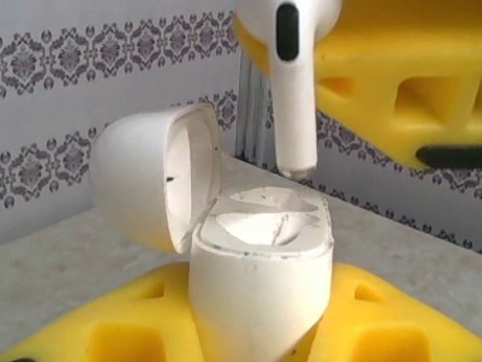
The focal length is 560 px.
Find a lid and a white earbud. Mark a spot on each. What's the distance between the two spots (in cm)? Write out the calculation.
Lid: at (156, 161), depth ≈ 7.6 cm
White earbud: at (287, 9), depth ≈ 7.4 cm
Offset in the image plane ≈ 2.7 cm
Depth offset = 7.6 − 7.4 = 0.2 cm
Distance = √(offset in the image plane² + depth offset²) = √(2.7² + 0.2²) = 2.7 cm
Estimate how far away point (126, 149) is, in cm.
8.0
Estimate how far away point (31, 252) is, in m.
0.625
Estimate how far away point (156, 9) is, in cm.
76.0
